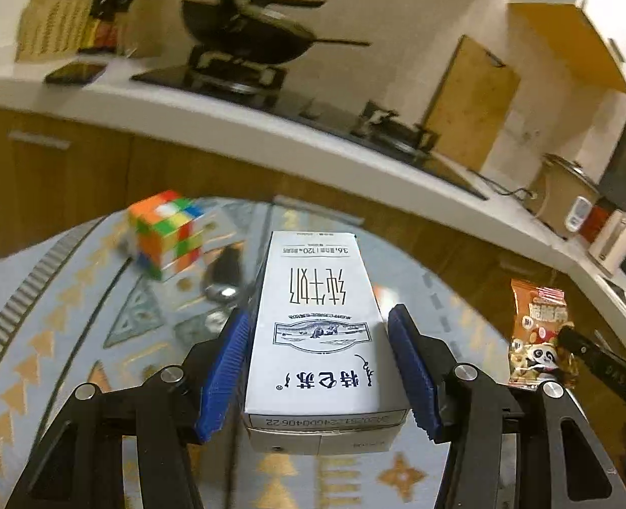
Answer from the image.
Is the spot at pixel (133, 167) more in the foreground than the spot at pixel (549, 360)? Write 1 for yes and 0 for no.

0

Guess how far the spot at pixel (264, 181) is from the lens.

16.9 inches

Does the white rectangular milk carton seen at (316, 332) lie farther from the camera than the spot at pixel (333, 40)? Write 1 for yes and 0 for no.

0

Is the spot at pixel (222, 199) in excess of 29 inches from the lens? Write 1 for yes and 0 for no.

0

